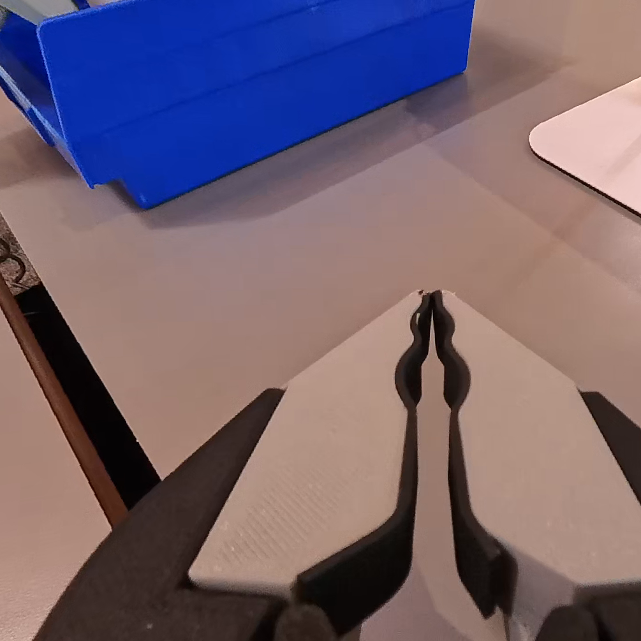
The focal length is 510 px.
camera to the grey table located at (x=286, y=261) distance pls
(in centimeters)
28.2
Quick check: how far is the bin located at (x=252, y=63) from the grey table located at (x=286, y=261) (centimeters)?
11.5
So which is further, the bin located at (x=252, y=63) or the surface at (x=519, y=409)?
bin located at (x=252, y=63)
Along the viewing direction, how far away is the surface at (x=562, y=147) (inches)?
12.0
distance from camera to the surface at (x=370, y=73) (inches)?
13.7
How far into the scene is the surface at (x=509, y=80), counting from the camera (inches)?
15.0
